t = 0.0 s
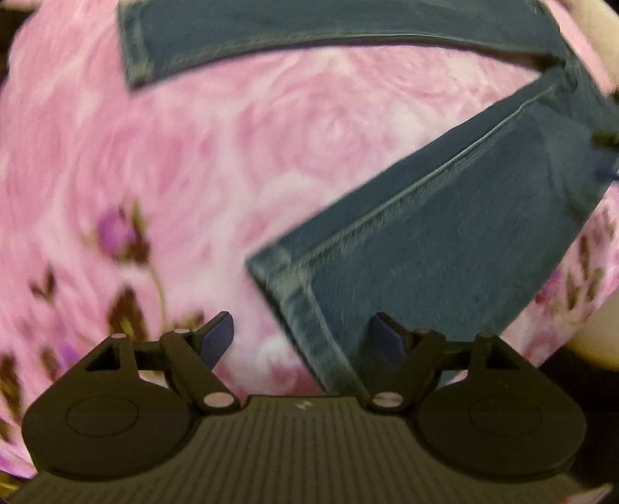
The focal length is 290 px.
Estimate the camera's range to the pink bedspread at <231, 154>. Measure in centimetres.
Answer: 18.7
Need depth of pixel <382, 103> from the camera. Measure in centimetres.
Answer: 20.9
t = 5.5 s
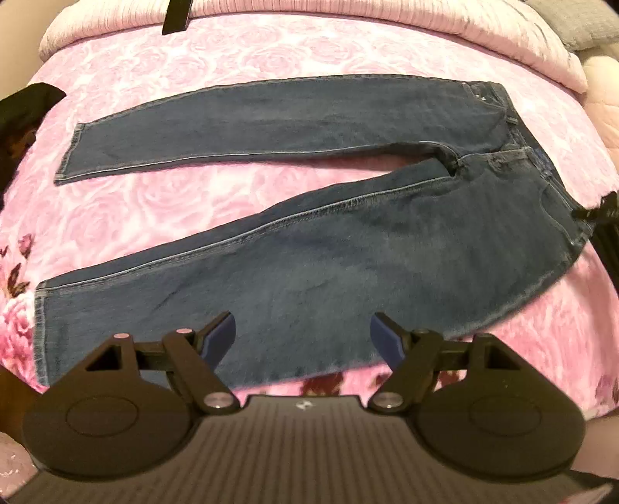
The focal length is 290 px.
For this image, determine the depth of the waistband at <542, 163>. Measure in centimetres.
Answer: 40.9
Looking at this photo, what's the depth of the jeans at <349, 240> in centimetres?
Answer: 32.4
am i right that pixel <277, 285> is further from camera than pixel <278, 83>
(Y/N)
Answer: N.
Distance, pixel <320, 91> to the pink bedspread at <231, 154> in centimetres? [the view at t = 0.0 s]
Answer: 8.7
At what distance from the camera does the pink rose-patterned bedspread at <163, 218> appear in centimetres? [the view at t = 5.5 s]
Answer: 34.3
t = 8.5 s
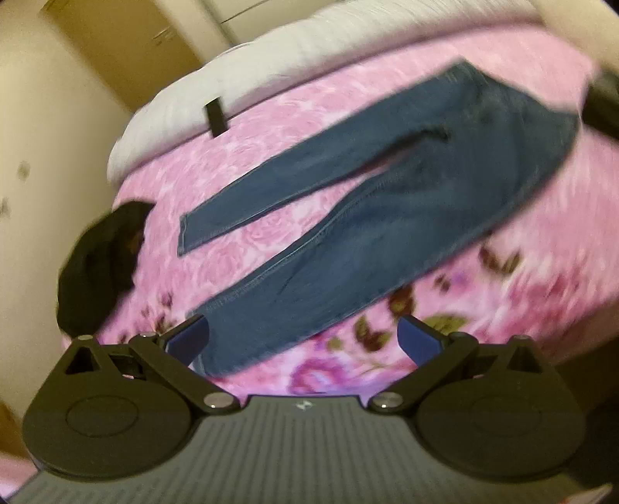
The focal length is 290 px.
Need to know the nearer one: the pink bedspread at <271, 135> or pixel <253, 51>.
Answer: pink bedspread at <271, 135>
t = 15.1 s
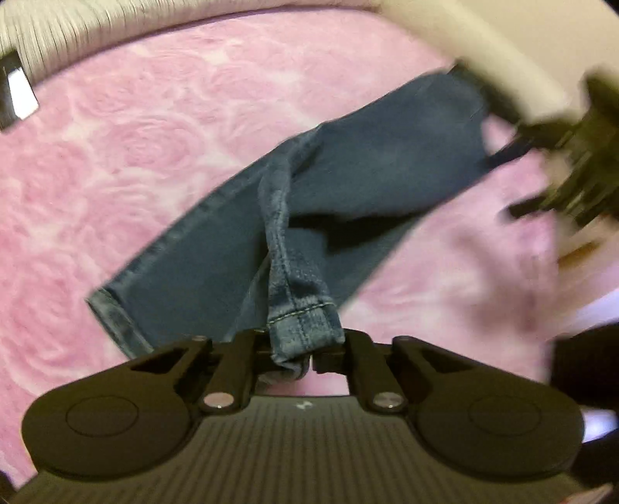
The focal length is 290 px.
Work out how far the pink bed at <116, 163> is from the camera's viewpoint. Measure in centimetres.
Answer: 28.0
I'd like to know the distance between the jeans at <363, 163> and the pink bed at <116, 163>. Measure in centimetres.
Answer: 31.8
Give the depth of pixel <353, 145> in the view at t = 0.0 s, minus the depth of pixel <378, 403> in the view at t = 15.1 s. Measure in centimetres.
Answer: 14.0
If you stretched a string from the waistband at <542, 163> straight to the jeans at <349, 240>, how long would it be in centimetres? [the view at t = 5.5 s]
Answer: 46.2
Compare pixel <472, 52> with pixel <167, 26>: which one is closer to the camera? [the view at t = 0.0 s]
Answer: pixel <167, 26>
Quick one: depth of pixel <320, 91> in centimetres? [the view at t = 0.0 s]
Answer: 20.1
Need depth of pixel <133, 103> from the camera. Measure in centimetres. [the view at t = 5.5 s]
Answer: 43.1
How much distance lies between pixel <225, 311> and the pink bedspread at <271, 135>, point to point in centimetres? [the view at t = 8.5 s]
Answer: 50.2
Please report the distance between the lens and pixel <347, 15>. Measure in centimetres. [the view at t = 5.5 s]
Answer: 57.6
